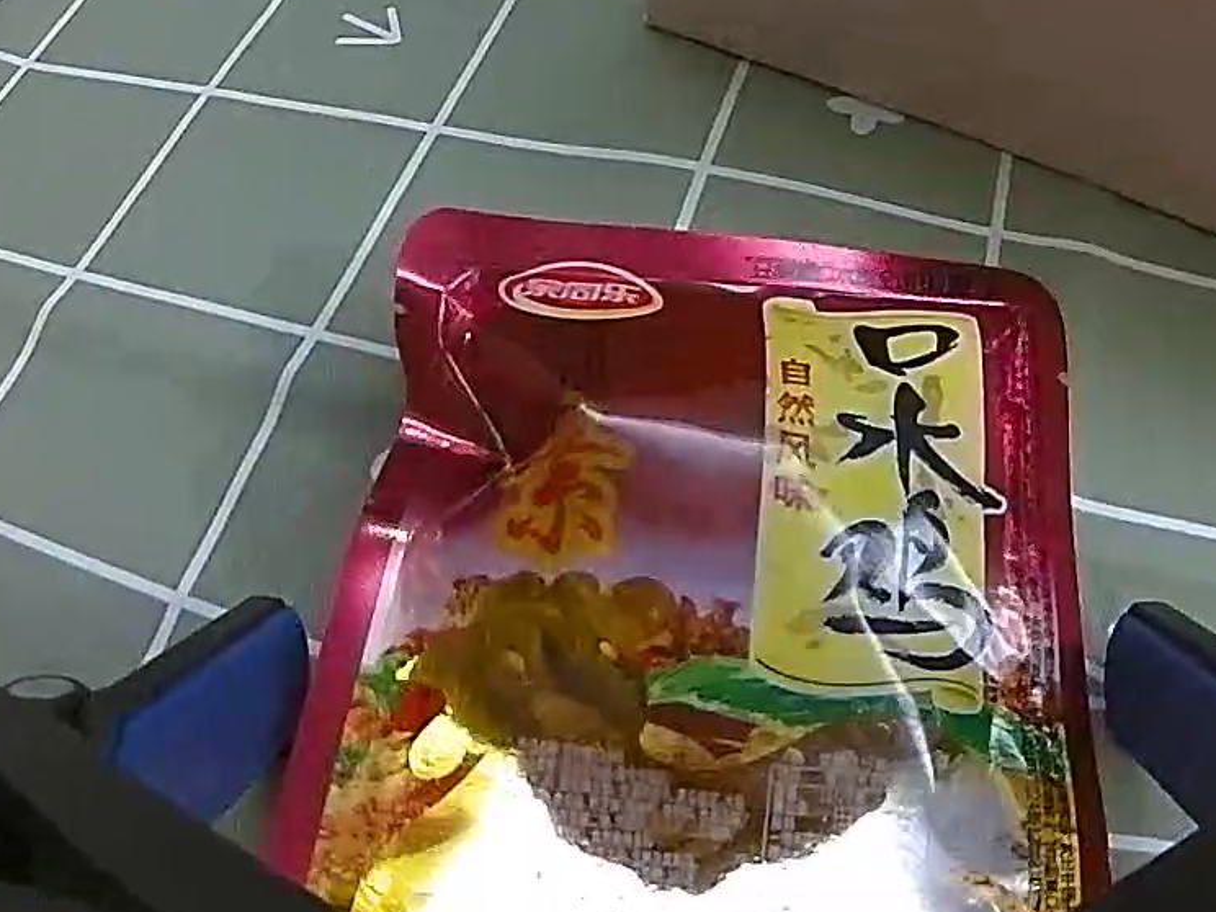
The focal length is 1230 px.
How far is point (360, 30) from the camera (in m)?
0.23
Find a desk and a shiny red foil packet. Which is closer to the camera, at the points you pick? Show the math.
Desk: at (196, 8), depth ≈ 23.8 cm
Shiny red foil packet: at (736, 581), depth ≈ 12.6 cm
Depths: 12.6 < 23.8
Closer: shiny red foil packet
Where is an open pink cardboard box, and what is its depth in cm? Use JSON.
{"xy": [1179, 76], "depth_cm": 17.7}
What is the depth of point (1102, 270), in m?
0.19
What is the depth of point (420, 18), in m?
0.23
